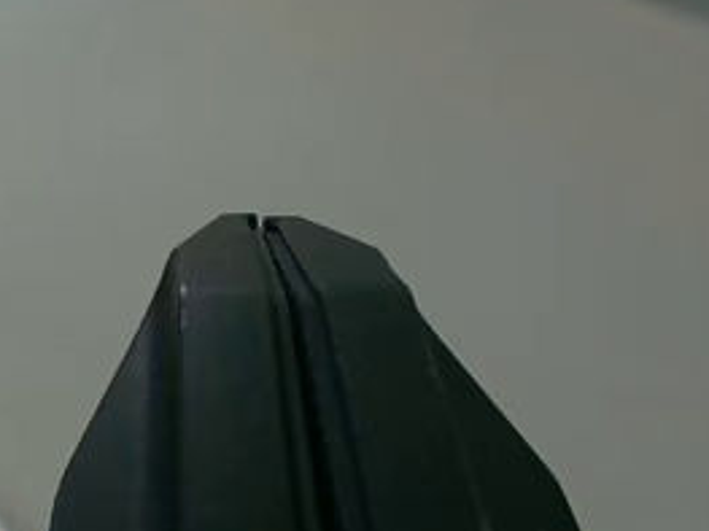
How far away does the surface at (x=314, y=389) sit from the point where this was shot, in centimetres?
7.0 cm
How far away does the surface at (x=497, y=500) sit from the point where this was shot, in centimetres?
7.0 cm
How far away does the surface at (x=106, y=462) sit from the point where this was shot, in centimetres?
6.8 cm
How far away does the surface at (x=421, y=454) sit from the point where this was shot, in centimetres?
7.0 cm
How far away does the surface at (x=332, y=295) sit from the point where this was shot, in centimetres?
7.7 cm
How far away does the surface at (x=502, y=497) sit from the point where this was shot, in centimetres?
7.0 cm
